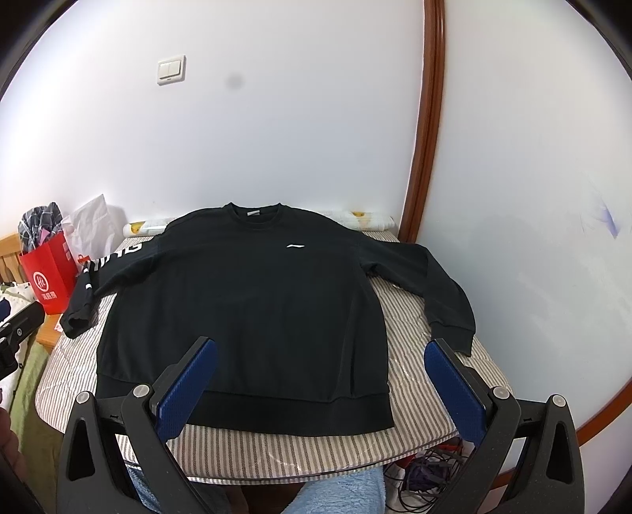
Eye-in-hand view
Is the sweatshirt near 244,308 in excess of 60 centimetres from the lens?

no

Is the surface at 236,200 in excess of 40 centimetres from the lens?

yes

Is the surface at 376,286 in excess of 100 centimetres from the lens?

no

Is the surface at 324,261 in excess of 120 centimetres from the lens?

no

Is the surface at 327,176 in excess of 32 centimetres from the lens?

yes

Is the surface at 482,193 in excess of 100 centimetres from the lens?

no

